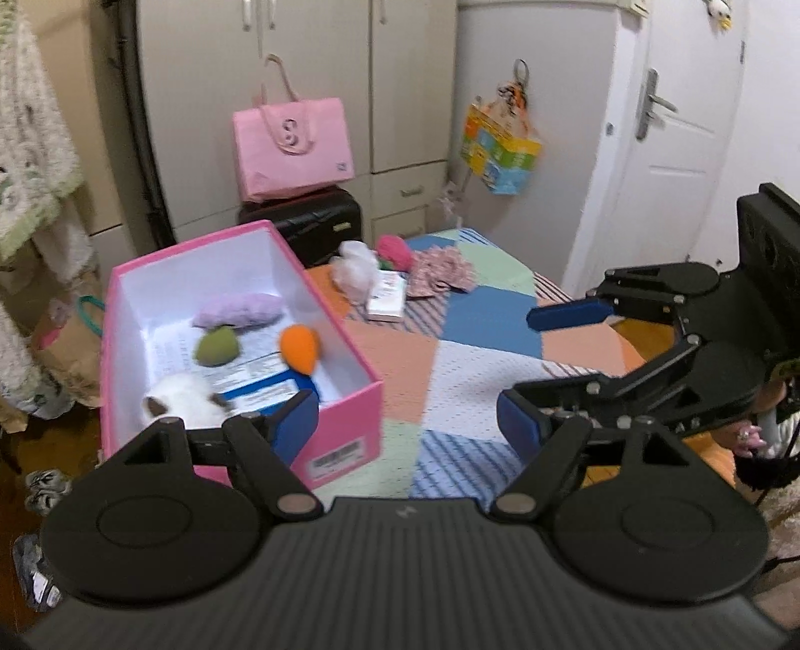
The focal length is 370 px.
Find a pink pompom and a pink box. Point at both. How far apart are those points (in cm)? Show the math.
Pink pompom: pixel (390, 249), depth ≈ 48.3 cm
Pink box: pixel (156, 292), depth ≈ 37.7 cm
Gap across the image ≈ 28.4 cm
Depth gap = 48.3 − 37.7 = 10.6 cm
Distance = √(gap across the image² + depth gap²) = √(28.4² + 10.6²) = 30.3 cm
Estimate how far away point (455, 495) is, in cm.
28.1
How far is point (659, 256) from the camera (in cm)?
124.7
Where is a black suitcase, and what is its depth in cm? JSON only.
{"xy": [315, 222], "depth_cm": 96.7}
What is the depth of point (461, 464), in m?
0.306
